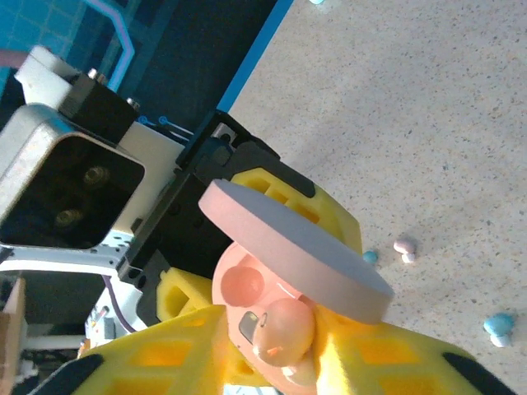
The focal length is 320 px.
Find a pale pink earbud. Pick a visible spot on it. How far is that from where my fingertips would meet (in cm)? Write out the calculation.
Where the fingertips would meet: pixel (269, 320), depth ≈ 9.3 cm
Pale pink earbud: pixel (284, 332), depth ≈ 8.1 cm
Forward = object depth - fingertip depth = 8.1 - 9.3 = -1.2 cm
Right of the fingertips ≈ 0.4 cm
Down from the fingertips ≈ -0.1 cm
Total distance = sqrt(forward^2 + right^2 + down^2) = sqrt((-1.2)^2 + 0.4^2 + (-0.1)^2) = 1.3 cm
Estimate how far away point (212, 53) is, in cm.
69.1
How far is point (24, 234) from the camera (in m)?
0.101
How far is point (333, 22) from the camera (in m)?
0.531
